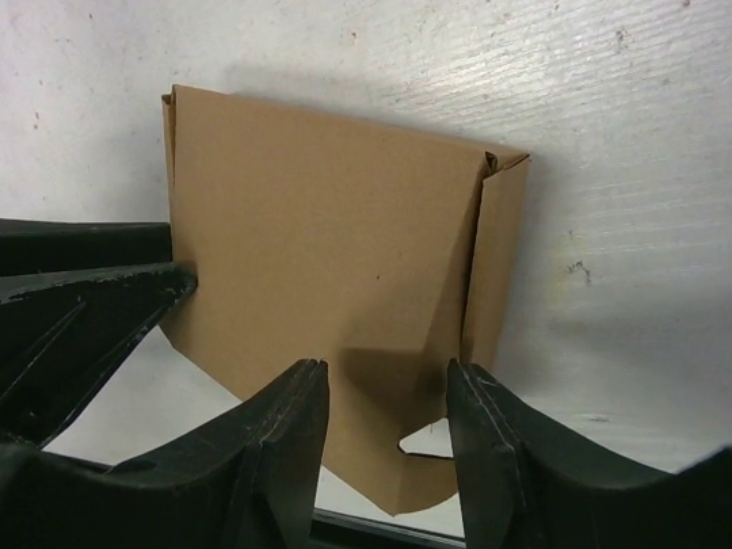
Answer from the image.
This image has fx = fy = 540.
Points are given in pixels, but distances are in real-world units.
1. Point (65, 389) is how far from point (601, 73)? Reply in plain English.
About 20.6 cm, straight-line.
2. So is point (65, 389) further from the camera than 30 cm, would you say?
no
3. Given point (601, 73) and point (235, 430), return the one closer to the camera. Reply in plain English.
That's point (235, 430).
